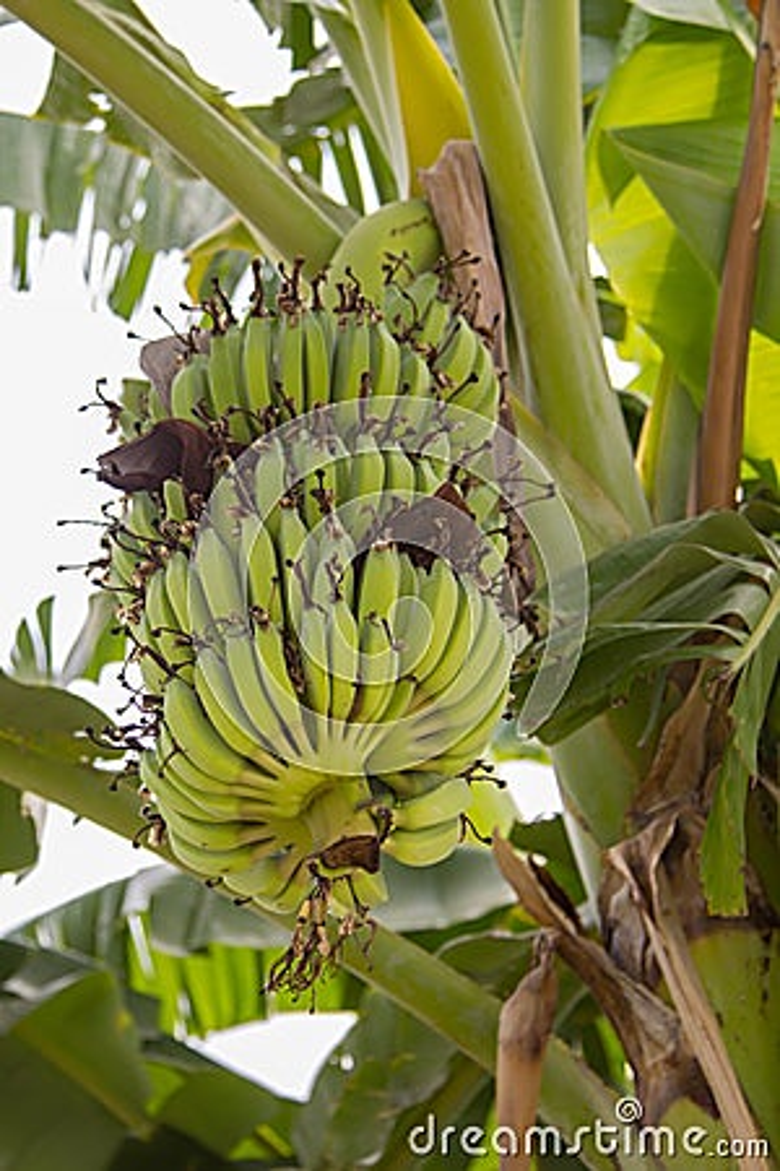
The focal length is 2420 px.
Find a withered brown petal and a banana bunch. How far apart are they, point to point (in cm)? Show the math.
Withered brown petal: at (162, 459), depth: about 228.1 cm
Banana bunch: at (315, 589), depth: about 212.8 cm
Gap in the image plane: about 19.3 cm
Depth gap = 228.1 - 212.8 = 15.3 cm
Total distance = sqrt(gap in the image plane^2 + depth gap^2) = sqrt(19.3^2 + 15.3^2) = 24.6 cm
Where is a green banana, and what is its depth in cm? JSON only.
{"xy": [230, 381], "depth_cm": 232.6}
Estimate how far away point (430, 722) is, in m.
2.195
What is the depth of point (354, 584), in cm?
216.8
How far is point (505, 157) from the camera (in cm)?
297.7
